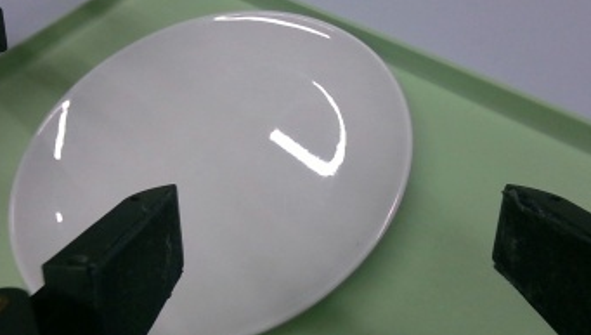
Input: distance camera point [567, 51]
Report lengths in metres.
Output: 0.211 m
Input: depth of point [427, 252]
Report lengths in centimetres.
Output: 15.8 cm
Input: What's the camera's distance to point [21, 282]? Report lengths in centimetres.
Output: 18.2 cm
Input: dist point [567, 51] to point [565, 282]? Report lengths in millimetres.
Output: 195 mm
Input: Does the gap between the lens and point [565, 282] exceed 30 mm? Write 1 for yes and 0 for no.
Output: 1
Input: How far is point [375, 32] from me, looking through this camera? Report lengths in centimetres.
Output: 22.2 cm
